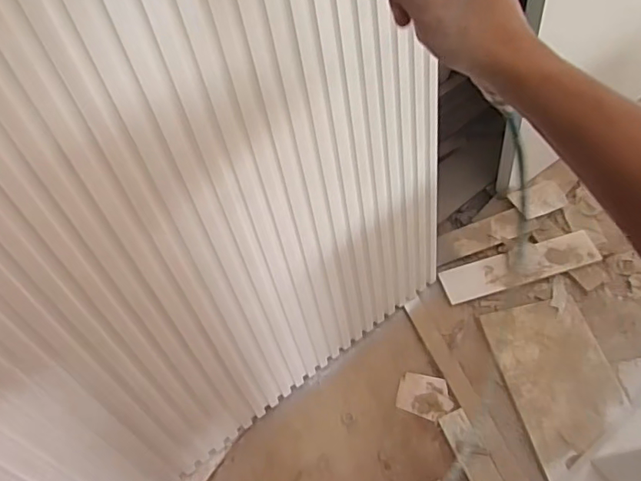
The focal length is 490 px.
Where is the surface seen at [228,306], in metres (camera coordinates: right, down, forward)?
(-0.205, 0.149, 1.095)

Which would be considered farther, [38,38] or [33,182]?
[33,182]

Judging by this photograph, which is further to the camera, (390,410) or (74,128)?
(390,410)

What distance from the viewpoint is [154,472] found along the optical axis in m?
1.302

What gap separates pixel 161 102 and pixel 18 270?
33.3 cm

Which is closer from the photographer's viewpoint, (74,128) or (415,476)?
(74,128)

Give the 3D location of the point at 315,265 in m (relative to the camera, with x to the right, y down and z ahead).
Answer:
(-0.012, 0.062, 1.210)

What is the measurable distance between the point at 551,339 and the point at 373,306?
0.585m

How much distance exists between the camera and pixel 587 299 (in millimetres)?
1686

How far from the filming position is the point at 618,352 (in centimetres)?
163.5

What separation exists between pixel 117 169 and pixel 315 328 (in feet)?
2.501

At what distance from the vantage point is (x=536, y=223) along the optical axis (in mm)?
1765

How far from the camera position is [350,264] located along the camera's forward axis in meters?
1.312

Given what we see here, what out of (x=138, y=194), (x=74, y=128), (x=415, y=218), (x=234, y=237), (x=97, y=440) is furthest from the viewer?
(x=415, y=218)

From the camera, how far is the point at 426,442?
142.4 cm

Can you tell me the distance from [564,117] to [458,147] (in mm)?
1551

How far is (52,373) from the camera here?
34.41 inches

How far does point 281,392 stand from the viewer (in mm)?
1439

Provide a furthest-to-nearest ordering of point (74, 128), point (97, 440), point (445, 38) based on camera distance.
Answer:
point (97, 440) > point (74, 128) > point (445, 38)

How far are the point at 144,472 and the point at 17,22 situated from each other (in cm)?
110.9

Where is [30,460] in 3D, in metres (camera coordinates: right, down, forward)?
(-0.587, 0.446, 0.991)

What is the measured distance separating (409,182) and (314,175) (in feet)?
1.109

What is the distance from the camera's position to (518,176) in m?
1.752
